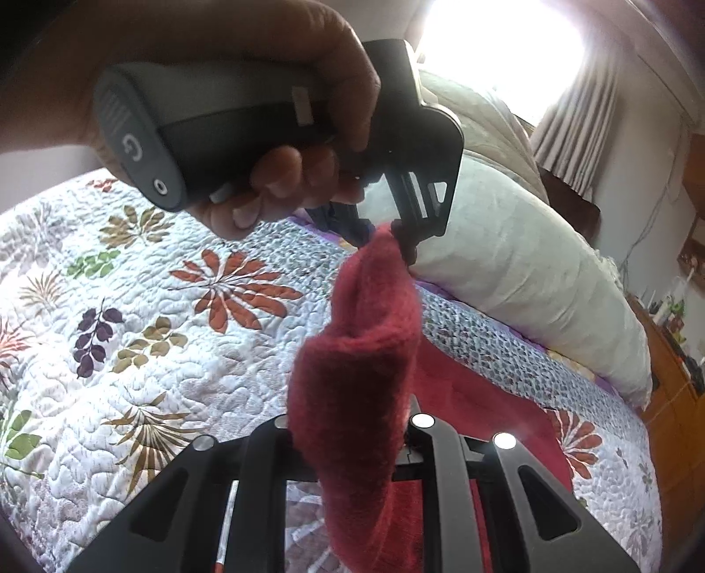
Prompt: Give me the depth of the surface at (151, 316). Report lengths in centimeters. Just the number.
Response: 25

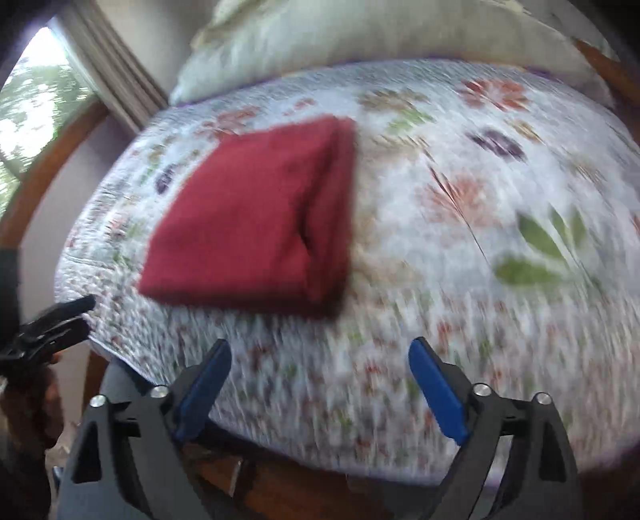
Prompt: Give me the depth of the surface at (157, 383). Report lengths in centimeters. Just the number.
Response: 25

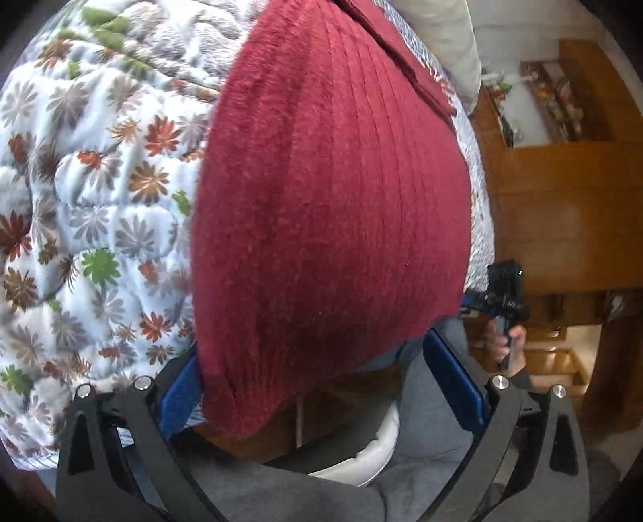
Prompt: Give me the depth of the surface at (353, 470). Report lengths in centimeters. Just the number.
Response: 26

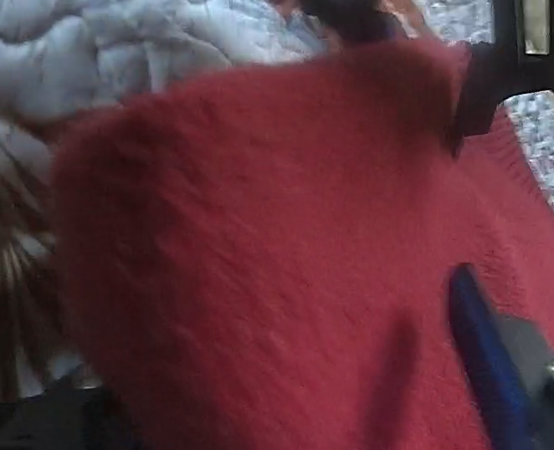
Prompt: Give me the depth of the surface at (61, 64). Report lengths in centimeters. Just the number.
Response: 10

